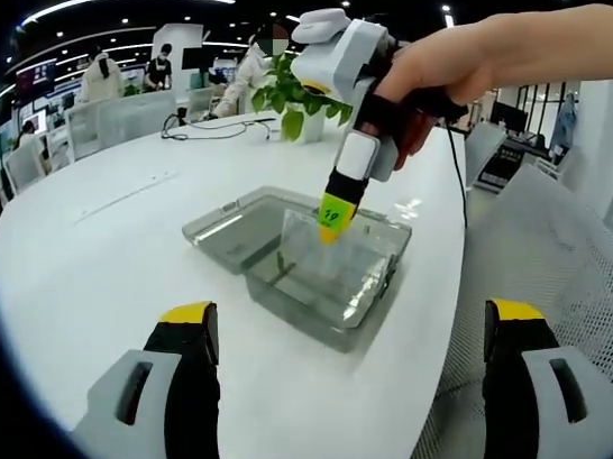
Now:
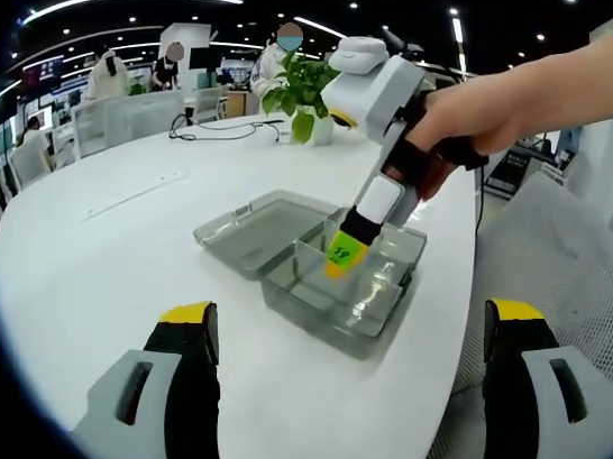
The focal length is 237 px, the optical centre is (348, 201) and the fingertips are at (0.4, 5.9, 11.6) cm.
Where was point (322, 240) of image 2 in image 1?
[307, 233]
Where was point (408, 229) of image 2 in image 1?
[394, 223]
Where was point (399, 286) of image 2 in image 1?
[382, 278]
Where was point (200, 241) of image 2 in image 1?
[188, 238]
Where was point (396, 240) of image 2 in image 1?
[383, 234]
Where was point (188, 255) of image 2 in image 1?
[177, 252]
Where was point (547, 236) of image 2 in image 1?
[540, 229]
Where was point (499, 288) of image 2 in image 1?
[491, 284]
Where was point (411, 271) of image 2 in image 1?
[395, 262]
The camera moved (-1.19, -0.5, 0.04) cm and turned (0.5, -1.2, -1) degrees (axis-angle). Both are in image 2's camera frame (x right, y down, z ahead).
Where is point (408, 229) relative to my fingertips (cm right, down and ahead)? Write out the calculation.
Match in image 1: (394, 223)
Lens distortion: small
Without the rotation = (394, 223) rotated by (-0.5, 1.2, 1) degrees = (399, 226)
Shift in x = 399 - 408 = -9 px, too small to triangulate
Estimated depth ≈ 27.9 cm
Right of the camera = (x - centre x) * depth / focal length = (408 - 348) * 27.9 / 237 = 7.1 cm
Down from the camera = (y - centre y) * depth / focal length = (229 - 201) * 27.9 / 237 = 3.3 cm
Offset = (right, down, depth) - fingertips = (7.1, 3.3, 27.9) - (0.4, 5.9, 11.6) = (6.7, -2.6, 16.3) cm
If I closed now, would that point be between the fingertips? no
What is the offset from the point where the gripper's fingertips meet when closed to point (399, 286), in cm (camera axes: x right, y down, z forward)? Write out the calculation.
Match in image 1: (382, 278)
Lens distortion: too large to triangulate
Estimated depth ≈ 18.4 cm
Right of the camera ≈ 4.1 cm
Down from the camera ≈ 7.1 cm
Offset = (right, down, depth) - fingertips = (4.1, 7.1, 18.4) - (0.4, 5.9, 11.6) = (3.7, 1.2, 6.8) cm
If I closed now, would that point be between the fingertips? no
